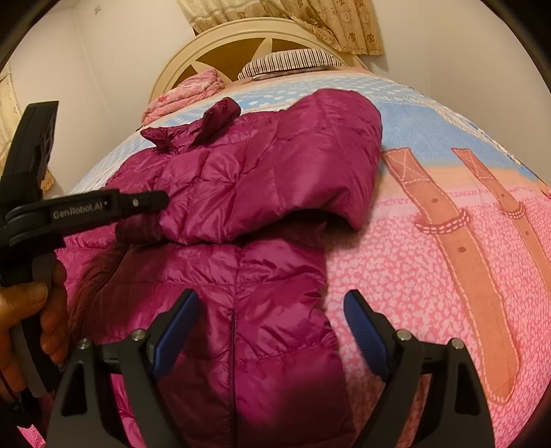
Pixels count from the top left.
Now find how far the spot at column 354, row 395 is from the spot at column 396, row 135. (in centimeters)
31.0
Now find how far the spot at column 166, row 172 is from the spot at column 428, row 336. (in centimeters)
26.6
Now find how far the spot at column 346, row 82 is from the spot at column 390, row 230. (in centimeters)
71.4
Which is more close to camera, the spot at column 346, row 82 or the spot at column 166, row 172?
spot at column 166, row 172
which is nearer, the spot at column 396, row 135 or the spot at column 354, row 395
spot at column 354, row 395
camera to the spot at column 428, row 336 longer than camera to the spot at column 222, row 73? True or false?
False
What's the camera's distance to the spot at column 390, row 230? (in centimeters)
14.1
